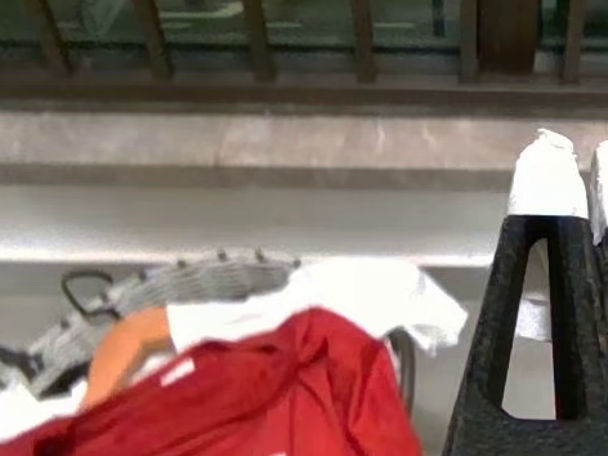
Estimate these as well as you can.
<question>Which one's nearer, the point at (x=174, y=184) or the white cloth seen at (x=353, y=296)?</question>
<answer>the white cloth seen at (x=353, y=296)</answer>
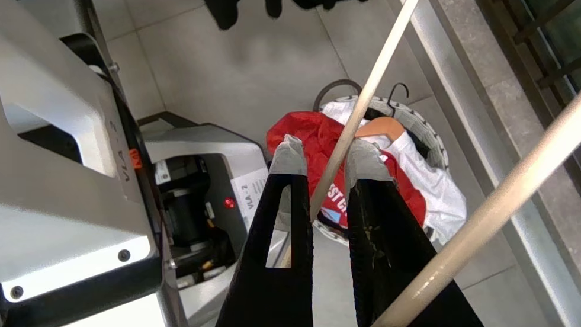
<question>Which one's nearer, the point at (x=142, y=201) or the round white laundry basket seen at (x=433, y=140)?</question>
<answer>the point at (x=142, y=201)</answer>
